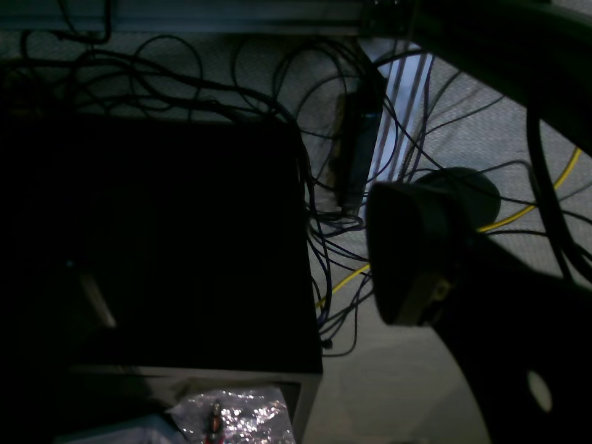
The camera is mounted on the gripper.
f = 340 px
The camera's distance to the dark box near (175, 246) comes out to 36.1 cm.
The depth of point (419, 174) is 68.9 cm.
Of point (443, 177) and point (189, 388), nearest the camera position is point (189, 388).
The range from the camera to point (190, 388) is 27.1 cm.
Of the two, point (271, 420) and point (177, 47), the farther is point (177, 47).
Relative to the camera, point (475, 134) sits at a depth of 67.4 cm.
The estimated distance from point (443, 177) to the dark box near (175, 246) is 55.7 cm.
